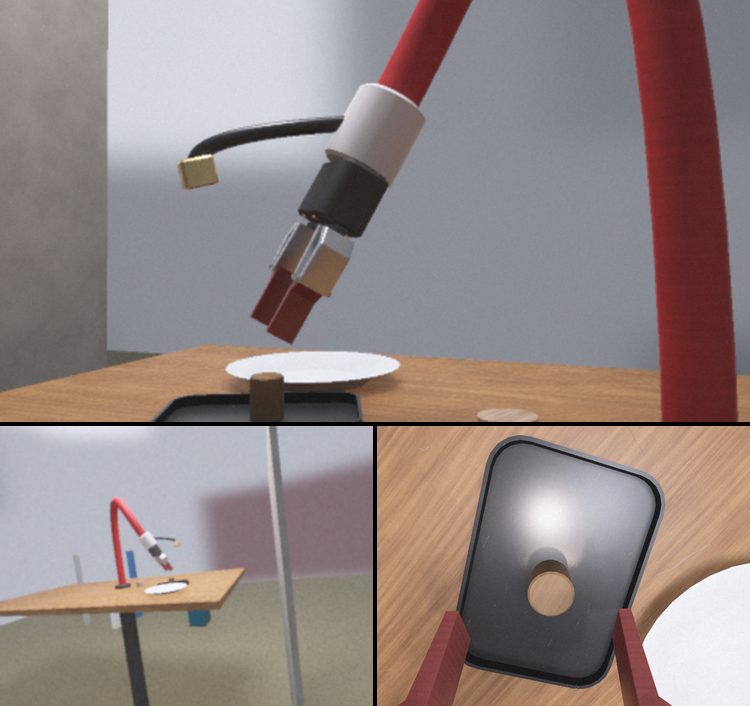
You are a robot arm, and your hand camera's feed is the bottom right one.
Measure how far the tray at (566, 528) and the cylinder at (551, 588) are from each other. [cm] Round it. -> ~5cm
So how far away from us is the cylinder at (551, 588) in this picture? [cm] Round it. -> ~16cm
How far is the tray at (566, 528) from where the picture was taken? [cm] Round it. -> ~19cm
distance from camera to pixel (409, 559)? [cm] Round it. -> ~19cm
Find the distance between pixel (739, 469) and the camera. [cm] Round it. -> ~19cm
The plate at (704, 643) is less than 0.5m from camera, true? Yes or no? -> yes
